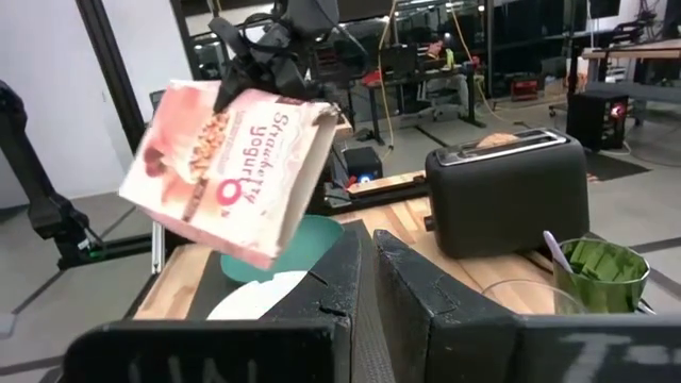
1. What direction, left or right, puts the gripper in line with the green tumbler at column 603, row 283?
right
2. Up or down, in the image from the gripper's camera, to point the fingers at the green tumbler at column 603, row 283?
down
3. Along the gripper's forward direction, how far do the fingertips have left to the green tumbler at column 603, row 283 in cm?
~20.7 centimeters
